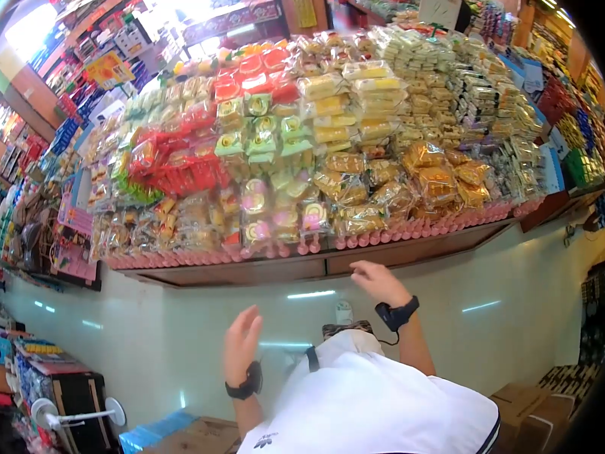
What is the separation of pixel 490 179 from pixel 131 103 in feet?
5.242

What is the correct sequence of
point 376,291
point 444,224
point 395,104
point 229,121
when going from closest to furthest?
point 376,291 < point 395,104 < point 229,121 < point 444,224

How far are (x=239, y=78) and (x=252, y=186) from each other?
1.440 feet

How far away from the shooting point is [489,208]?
2.347ft

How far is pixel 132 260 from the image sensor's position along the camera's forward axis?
855 millimetres

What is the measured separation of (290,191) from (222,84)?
0.509 meters

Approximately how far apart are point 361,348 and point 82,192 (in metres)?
1.434

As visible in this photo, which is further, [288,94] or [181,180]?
[181,180]

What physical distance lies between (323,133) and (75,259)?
2.344m

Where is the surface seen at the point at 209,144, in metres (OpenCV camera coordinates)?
(-0.309, -0.279, 0.705)

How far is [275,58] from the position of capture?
0.735 m

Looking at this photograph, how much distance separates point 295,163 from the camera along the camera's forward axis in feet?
2.562

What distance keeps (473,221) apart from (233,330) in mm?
973

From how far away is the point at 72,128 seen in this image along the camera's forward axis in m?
1.290

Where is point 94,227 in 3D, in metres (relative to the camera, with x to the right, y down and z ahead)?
(-1.040, 0.012, 0.821)

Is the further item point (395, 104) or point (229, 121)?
point (229, 121)

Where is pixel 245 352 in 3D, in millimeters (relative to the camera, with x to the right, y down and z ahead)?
(-102, 240, 386)

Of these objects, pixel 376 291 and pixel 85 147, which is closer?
pixel 376 291

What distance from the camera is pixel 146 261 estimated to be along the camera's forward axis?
2.778 ft

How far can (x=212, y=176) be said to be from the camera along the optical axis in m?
0.794

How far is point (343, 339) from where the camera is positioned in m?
0.552

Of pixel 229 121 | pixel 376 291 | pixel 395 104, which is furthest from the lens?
pixel 229 121

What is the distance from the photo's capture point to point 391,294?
0.419 m
